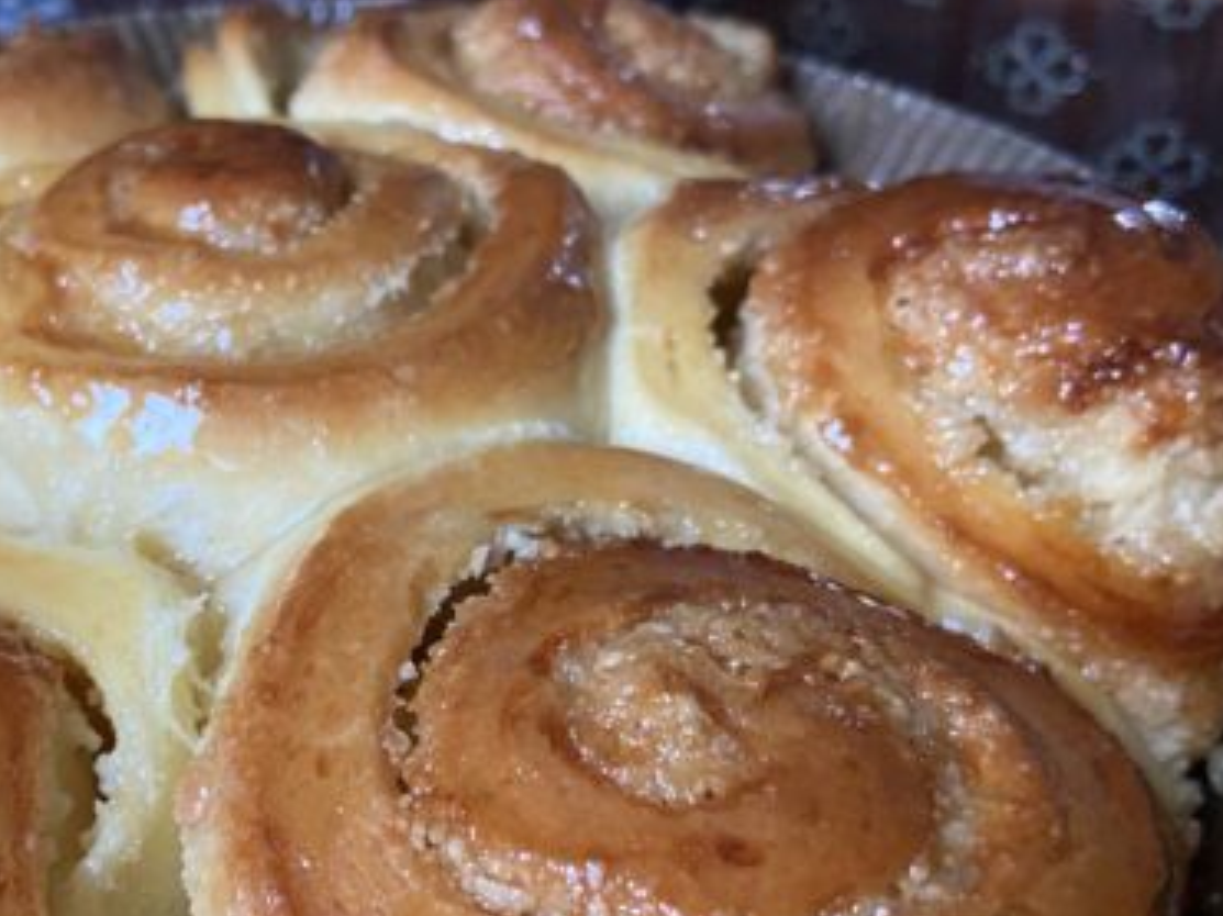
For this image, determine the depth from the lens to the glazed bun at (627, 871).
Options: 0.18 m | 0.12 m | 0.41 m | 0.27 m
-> 0.27 m
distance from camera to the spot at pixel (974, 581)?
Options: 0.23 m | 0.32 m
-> 0.32 m
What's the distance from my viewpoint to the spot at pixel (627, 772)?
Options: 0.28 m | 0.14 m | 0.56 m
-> 0.28 m
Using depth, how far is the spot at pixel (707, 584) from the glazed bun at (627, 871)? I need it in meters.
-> 0.04 m
